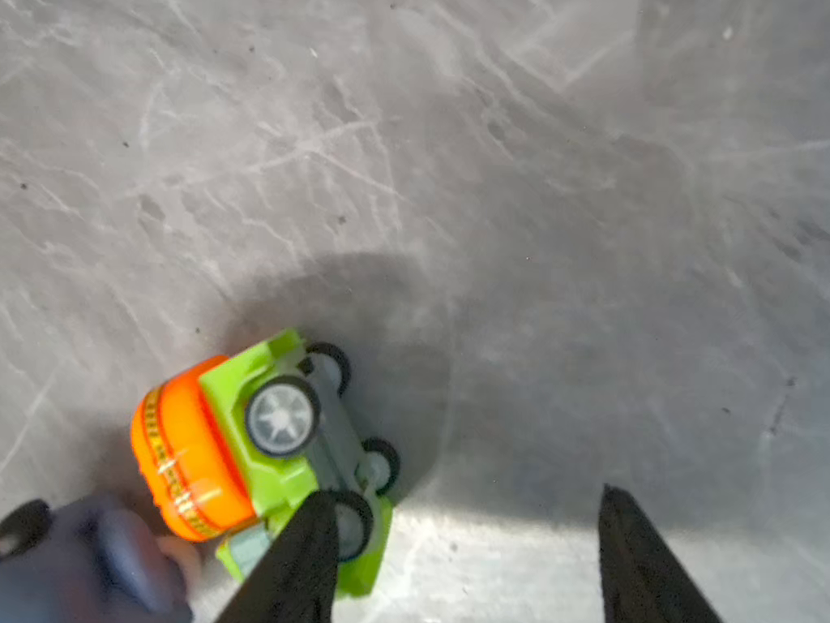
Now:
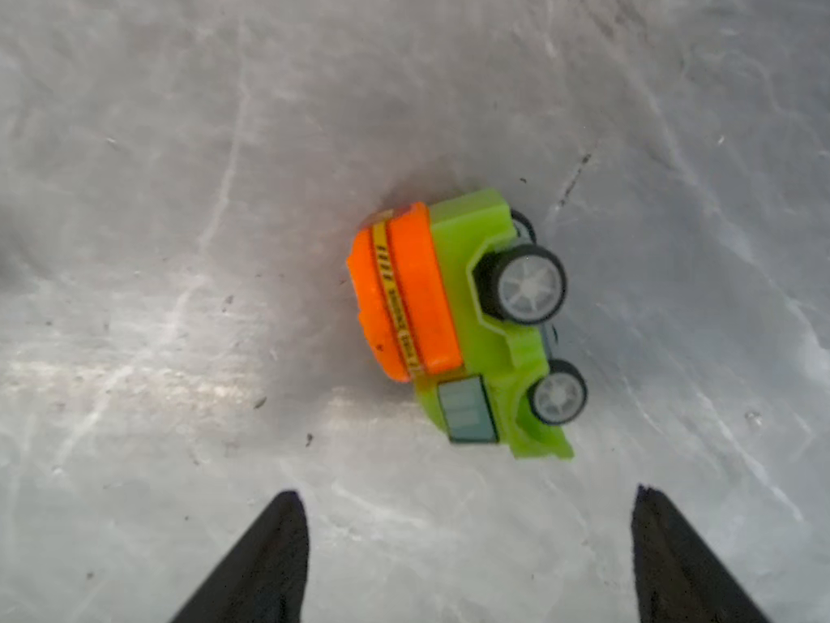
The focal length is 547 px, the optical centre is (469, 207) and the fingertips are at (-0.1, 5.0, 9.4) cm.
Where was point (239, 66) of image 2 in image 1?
[449, 335]
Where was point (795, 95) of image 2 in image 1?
out of view
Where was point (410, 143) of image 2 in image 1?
[606, 386]
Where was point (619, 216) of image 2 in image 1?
out of view
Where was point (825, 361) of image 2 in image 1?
out of view
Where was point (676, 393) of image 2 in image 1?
out of view
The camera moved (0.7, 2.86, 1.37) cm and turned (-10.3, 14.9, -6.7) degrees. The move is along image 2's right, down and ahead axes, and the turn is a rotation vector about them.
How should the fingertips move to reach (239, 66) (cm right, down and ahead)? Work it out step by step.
In image 1: (449, 335)
Lens distortion: small, but non-square pixels can throw off triangulation
Depth by eye ≈ 10.7 cm
Right of the camera ≈ -4.5 cm
Down from the camera ≈ -2.6 cm
Offset = (right, down, depth) - fingertips = (-4.5, -2.6, 10.7) - (-0.1, 5.0, 9.4) = (-4.4, -7.6, 1.3) cm
Would the fingertips close on that exact spot? no
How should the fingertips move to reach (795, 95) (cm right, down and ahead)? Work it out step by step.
In image 1: out of view, so can't triangulate
Depth by eye ≈ 12.8 cm
Right of the camera = (x - centre x) × depth / focal length = (795 - 469) × 12.8 / 547 = 7.6 cm
Down from the camera = (y - centre y) × depth / focal length = (95 - 207) × 12.8 / 547 = -2.6 cm
Offset = (right, down, depth) - fingertips = (7.6, -2.6, 12.8) - (-0.1, 5.0, 9.4) = (7.7, -7.6, 3.4) cm
Would the fingertips close on that exact spot? no
